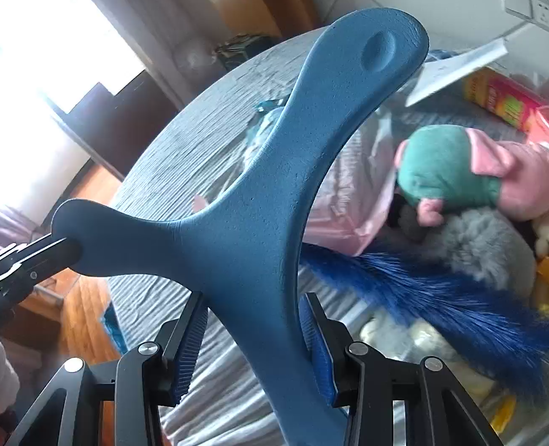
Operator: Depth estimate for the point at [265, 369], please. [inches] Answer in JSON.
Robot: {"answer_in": 4.0}
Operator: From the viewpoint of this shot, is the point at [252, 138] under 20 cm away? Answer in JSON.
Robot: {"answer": false}
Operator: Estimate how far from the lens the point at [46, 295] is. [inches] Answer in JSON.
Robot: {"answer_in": 66.3}
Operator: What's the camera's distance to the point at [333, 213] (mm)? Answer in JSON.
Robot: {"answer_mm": 232}
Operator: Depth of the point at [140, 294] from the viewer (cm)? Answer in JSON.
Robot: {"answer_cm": 34.3}
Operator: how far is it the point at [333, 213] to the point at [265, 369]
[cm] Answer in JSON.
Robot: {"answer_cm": 16.0}
